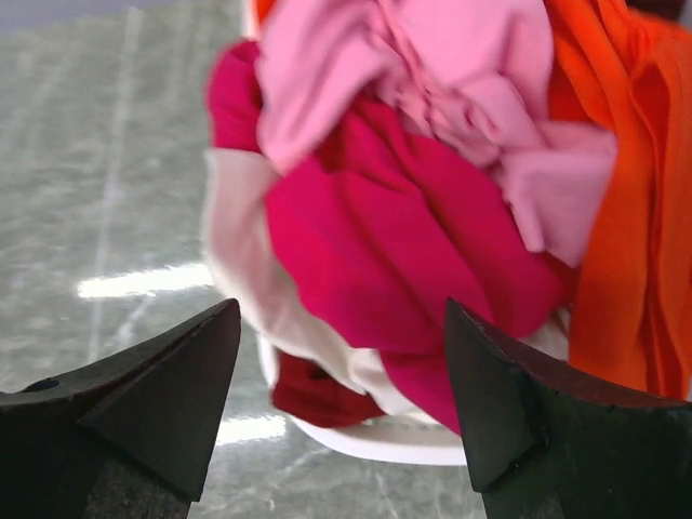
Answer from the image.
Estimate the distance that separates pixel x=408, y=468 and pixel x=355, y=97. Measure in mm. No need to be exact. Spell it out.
two hundred eighty millimetres
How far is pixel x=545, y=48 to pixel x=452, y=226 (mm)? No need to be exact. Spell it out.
eighty-one millimetres
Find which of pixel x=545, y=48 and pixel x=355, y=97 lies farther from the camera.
pixel x=355, y=97
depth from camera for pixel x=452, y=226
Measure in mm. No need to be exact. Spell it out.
one hundred seventy-eight millimetres
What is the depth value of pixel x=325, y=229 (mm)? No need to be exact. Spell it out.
one hundred ninety-five millimetres
